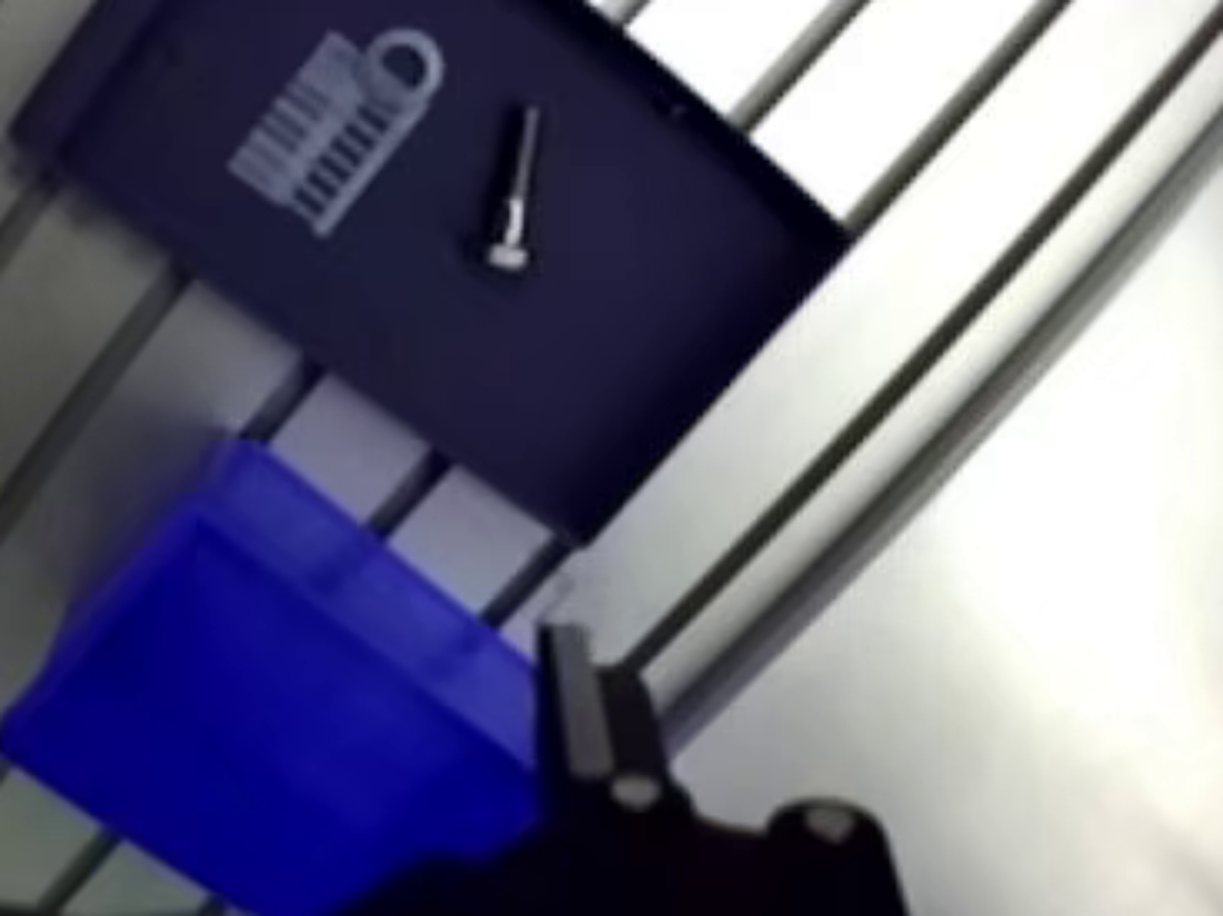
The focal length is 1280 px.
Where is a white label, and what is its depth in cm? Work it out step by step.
Location: (341, 114)
Opposite edges: (274, 202), (408, 32)
Span in the image = √((408 − 274)² + (202 − 32)²) = 216 px
Real span ≈ 6.3 cm
Distance = focal length × real span / span in the image = 1280 × 6.3 / 216 = 37.3 cm
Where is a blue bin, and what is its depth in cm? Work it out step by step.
Location: (271, 717)
Opposite edges: (181, 872), (415, 573)
Span in the image = √((415 − 181)² + (872 − 573)²) = 380 px
Real span ≈ 11.8 cm
Distance = focal length × real span / span in the image = 1280 × 11.8 / 380 = 39.7 cm
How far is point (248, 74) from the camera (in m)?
0.347
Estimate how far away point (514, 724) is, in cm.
37.0
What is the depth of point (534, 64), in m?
0.350
